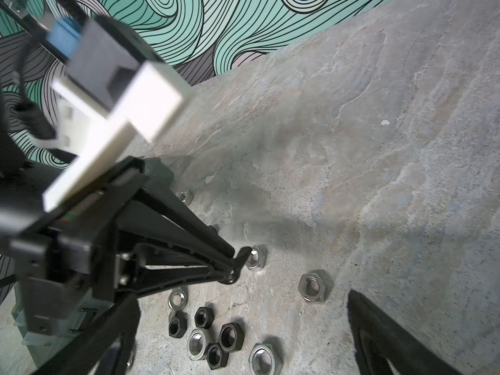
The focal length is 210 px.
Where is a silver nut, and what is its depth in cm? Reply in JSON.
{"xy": [264, 358], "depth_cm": 17.3}
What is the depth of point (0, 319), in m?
0.481
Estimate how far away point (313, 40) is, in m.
0.402
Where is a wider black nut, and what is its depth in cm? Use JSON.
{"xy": [177, 324], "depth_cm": 23.7}
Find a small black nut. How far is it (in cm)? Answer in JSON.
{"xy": [231, 336], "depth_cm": 20.0}
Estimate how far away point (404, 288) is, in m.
0.158
